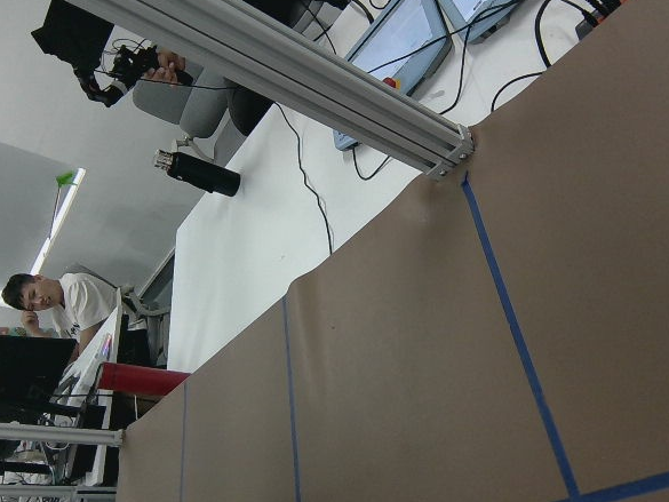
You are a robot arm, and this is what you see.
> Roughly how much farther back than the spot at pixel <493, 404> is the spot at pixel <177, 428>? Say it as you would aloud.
twenty-four inches
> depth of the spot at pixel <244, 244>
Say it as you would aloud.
fifty-three inches
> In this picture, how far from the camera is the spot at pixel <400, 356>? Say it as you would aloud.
twenty-five inches
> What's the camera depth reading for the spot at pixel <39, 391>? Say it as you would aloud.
eighty-one inches
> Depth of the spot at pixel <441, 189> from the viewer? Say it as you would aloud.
twenty-five inches
